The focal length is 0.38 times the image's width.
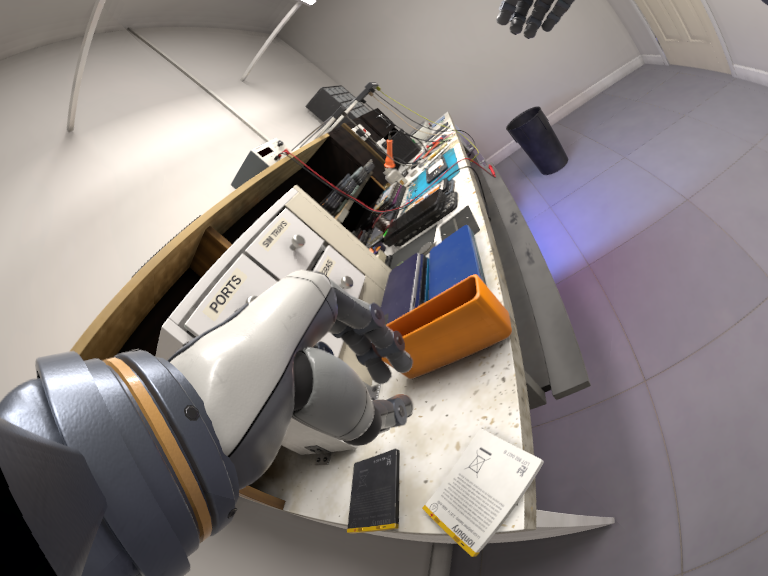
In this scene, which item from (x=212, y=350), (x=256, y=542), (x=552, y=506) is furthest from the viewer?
(x=552, y=506)

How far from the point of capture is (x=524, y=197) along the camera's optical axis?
1.80 m

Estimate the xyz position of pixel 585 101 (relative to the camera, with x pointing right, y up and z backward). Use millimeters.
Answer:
(1890, 1749, -1886)

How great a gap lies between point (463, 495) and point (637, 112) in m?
2.48

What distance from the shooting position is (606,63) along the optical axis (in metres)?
1.57

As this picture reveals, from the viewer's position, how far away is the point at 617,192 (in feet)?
3.68

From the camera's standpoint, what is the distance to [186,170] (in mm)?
718

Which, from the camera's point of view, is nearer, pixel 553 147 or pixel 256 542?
pixel 256 542

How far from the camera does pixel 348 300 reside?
6.05 inches

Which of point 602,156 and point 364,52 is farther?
point 364,52

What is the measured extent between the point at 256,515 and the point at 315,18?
329.4cm

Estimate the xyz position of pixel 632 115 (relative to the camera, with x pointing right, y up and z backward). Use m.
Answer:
(1.762, 1.223, -1.276)

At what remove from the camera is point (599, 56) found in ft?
5.10

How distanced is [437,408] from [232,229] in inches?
28.99

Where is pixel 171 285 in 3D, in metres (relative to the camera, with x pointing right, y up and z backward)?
(-0.475, 0.006, -0.535)

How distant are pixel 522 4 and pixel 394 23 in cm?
259.3

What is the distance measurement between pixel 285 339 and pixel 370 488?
0.734 feet

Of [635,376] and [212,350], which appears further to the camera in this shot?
[635,376]

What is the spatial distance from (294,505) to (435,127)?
6.027 feet

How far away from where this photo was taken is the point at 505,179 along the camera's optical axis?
2.19 m

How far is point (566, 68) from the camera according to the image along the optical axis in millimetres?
1751

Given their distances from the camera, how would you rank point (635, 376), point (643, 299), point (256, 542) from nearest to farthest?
1. point (256, 542)
2. point (635, 376)
3. point (643, 299)

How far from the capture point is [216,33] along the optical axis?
1227mm
